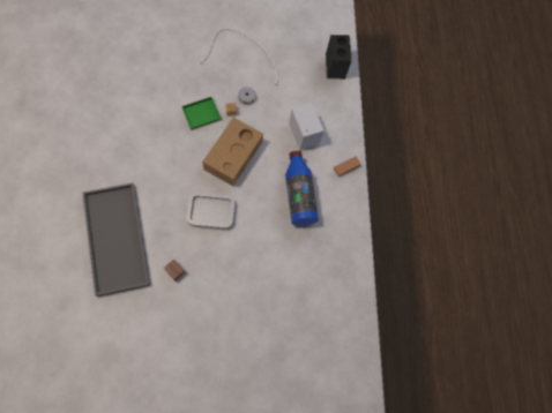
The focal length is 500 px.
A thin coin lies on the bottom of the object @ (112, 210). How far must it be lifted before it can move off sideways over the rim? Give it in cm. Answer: 1.3 centimetres
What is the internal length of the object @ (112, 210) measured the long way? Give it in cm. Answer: 22.7 centimetres
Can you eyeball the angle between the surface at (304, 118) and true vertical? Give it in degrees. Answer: 89°
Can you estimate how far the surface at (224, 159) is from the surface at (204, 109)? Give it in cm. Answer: 16.9 centimetres
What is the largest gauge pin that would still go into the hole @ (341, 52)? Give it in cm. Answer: 2.4 centimetres
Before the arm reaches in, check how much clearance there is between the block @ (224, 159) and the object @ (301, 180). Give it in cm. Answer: 7.3 centimetres
